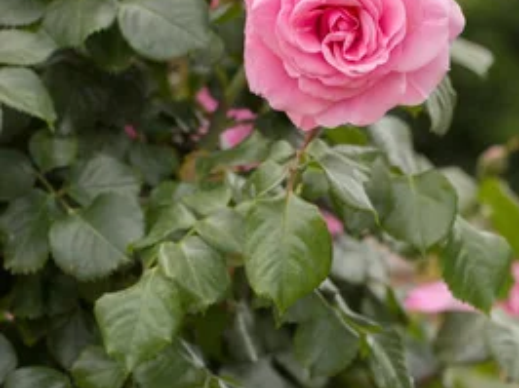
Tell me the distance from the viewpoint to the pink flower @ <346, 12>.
Close to 119.1cm.

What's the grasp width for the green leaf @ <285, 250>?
Just about 3.6cm.

